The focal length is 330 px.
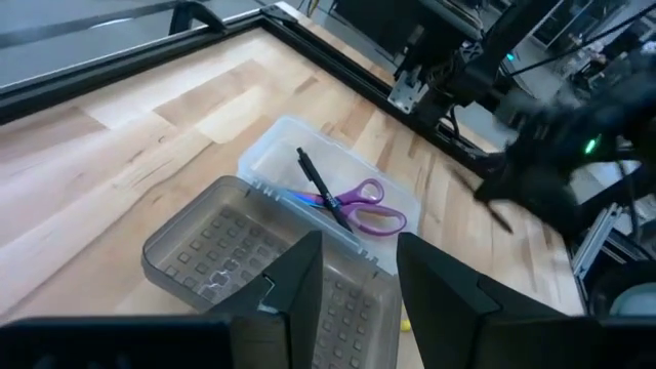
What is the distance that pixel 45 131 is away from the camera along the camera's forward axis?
0.302 m

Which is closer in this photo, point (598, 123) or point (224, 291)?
point (224, 291)

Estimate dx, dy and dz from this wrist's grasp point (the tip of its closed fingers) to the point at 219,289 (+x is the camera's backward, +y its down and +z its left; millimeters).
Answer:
(-170, 67, 104)

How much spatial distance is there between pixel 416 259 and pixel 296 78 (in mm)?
533

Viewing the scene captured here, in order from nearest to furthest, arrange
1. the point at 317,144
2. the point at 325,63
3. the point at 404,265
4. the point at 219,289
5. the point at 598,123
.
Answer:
the point at 404,265 < the point at 219,289 < the point at 598,123 < the point at 317,144 < the point at 325,63

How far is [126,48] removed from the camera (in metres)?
0.400

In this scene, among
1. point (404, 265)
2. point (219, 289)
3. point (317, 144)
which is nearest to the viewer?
point (404, 265)

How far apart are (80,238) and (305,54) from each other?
0.502 m

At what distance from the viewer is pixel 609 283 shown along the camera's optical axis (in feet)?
1.760

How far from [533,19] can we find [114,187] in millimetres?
588

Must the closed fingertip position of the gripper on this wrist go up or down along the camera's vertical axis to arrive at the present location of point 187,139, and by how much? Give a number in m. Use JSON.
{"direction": "up", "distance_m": 0.073}

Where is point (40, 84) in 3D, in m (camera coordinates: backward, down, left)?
(-0.313, -0.099, 0.277)

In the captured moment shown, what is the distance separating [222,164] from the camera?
0.374m

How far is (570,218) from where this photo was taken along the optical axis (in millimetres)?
640

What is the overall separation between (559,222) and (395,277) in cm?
46.3

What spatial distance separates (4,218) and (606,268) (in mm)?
844

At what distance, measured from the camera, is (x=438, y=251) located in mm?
89

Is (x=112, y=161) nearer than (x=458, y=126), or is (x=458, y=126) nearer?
(x=112, y=161)

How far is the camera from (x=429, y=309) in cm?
7.9

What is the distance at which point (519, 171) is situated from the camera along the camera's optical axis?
395 mm

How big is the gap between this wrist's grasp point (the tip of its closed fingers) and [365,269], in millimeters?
257

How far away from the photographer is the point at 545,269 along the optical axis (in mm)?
541

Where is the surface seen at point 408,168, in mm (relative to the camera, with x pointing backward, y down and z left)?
(-548, -32, -128)

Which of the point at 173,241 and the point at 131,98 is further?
the point at 131,98

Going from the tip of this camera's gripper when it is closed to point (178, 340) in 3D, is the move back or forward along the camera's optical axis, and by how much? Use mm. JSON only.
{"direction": "back", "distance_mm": 74}

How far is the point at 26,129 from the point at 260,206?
0.219 meters

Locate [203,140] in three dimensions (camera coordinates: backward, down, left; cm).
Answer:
(-38.2, -5.4, 14.7)
